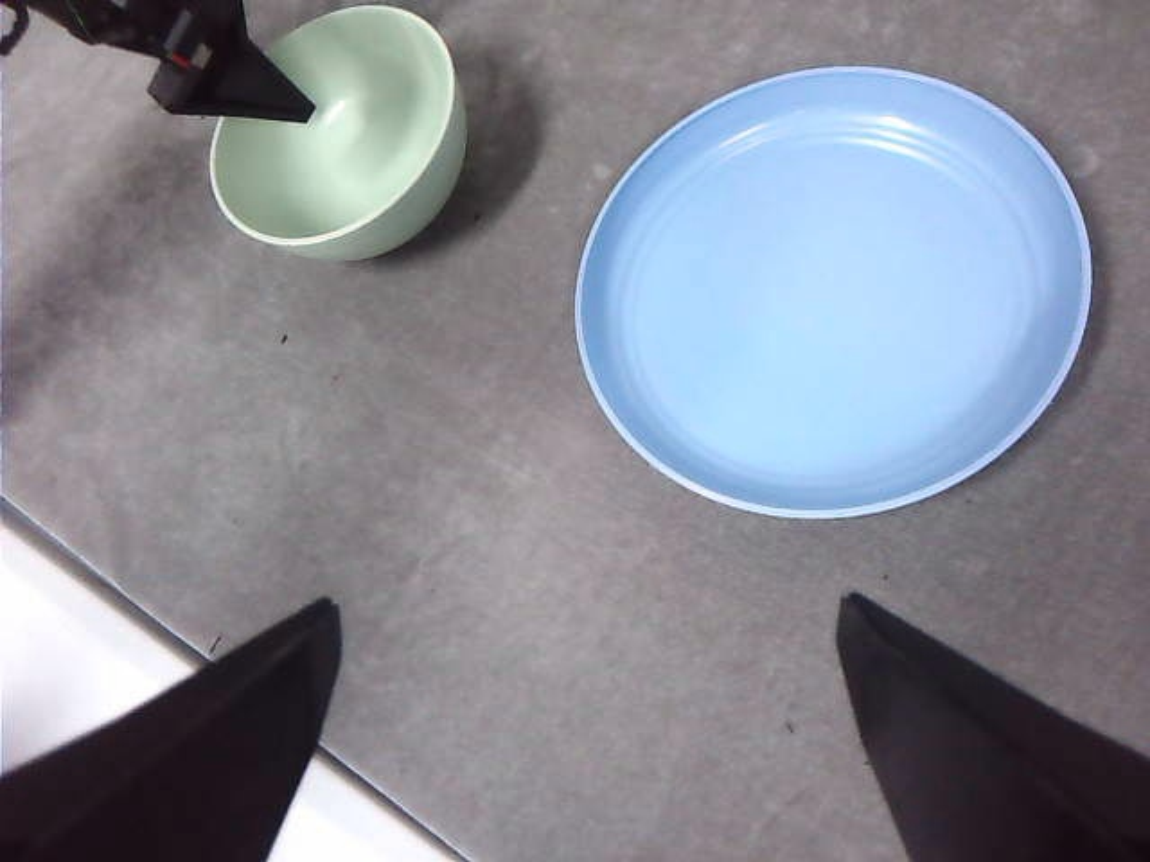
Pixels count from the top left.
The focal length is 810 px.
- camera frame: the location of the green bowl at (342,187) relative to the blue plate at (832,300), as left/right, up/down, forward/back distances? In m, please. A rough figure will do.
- 0.24 meters to the left, 0.08 meters up and 0.09 meters forward.
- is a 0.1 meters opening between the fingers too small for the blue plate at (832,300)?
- Yes.
